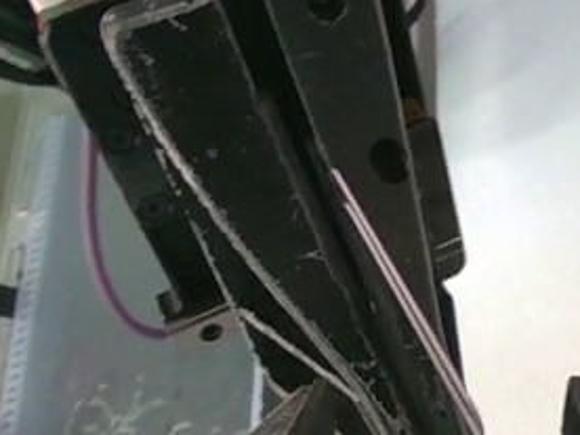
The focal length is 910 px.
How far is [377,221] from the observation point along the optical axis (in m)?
0.179

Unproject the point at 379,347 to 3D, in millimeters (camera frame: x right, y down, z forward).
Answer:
(18, 26, 179)

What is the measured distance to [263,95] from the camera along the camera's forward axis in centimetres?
17.8

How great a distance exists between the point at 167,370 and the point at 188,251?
424mm

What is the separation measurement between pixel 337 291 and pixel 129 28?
6.0cm

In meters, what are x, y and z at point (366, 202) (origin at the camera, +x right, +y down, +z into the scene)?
(0.015, -0.003, 0.179)

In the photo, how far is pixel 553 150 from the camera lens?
41.4cm

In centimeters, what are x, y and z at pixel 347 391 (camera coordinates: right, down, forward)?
(1.2, 3.7, 19.0)

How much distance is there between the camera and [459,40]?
496 mm

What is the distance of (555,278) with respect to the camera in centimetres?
38.8

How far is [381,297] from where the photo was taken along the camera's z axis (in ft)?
0.584

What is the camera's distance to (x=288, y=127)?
180mm

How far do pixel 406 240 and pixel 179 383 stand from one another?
0.448 metres

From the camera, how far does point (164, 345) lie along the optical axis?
24.99 inches

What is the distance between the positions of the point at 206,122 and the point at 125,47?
0.062 feet

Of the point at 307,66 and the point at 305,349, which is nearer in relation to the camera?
the point at 307,66

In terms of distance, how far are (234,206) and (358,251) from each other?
0.025m

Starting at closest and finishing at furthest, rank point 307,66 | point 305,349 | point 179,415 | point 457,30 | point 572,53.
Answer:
point 307,66, point 305,349, point 572,53, point 457,30, point 179,415

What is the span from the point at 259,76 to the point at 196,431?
42.7 cm

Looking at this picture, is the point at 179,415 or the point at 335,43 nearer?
the point at 335,43

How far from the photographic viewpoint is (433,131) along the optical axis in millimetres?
215

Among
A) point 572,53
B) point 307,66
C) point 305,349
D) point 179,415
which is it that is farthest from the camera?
point 179,415

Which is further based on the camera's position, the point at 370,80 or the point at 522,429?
the point at 522,429
